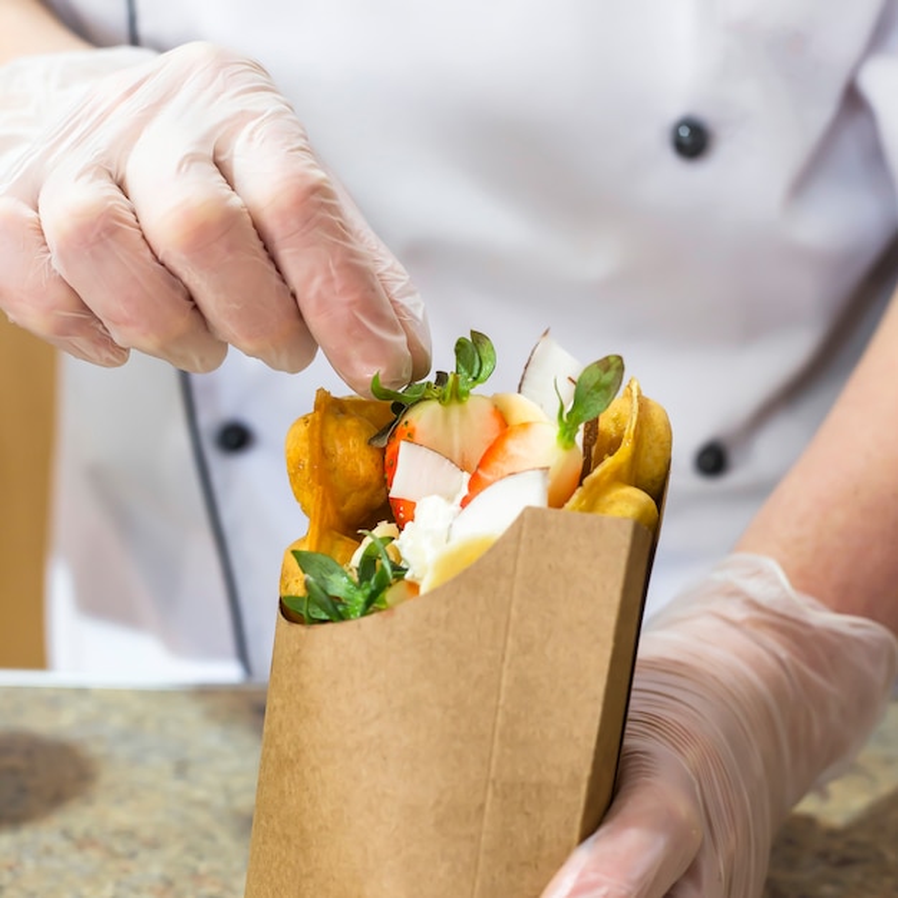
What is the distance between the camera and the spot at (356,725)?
392 millimeters.
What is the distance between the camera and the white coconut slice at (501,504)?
393 millimeters.
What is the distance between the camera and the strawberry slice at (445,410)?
418 millimeters.
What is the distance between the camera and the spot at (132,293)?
468 millimeters.
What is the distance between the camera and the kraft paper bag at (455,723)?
385 millimeters.
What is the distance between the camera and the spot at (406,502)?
415 millimeters.
